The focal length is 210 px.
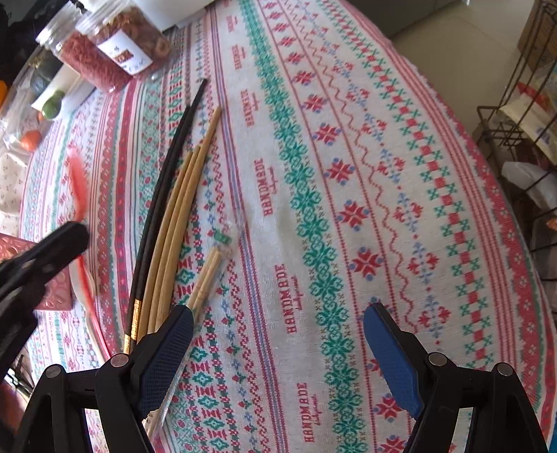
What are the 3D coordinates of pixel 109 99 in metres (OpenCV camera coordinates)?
(-0.226, -0.179, 0.251)

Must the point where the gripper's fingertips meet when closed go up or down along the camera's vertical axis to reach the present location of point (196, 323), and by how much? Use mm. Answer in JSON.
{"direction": "down", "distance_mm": 23}

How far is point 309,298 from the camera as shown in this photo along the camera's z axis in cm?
14.3

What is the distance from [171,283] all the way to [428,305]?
165 millimetres

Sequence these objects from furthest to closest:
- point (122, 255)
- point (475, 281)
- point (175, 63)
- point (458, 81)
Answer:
point (458, 81), point (175, 63), point (122, 255), point (475, 281)

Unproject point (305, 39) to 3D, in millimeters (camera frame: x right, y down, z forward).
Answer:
(23, -176, 182)

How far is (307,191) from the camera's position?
15.5cm

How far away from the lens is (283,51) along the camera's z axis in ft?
0.609

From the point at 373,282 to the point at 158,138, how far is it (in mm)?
211

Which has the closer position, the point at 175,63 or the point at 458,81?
the point at 175,63

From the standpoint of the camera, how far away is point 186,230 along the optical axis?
0.176 meters

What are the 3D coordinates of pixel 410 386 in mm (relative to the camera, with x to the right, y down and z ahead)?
(41, 48, 63)

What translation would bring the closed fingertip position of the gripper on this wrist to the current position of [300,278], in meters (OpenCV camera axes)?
(0.011, -0.011, 0.018)

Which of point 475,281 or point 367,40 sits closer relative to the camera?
point 475,281

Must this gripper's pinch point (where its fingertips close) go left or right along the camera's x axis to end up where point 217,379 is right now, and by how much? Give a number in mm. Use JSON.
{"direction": "left", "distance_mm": 43}

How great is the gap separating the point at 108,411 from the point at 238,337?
10.9 cm

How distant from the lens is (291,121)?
169mm

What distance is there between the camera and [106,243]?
0.200 metres

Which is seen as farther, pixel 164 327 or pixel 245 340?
pixel 245 340

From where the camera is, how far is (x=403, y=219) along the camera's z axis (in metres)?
0.135

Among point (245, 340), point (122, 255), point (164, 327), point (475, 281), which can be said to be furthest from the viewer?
point (122, 255)

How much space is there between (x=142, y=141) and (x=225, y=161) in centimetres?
10.6

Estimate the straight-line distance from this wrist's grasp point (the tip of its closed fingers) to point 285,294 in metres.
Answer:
0.019

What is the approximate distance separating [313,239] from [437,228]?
2.93 inches

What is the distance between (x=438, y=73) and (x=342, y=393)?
59.8 cm

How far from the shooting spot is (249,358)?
14.6cm

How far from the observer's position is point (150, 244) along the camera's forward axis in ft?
0.583
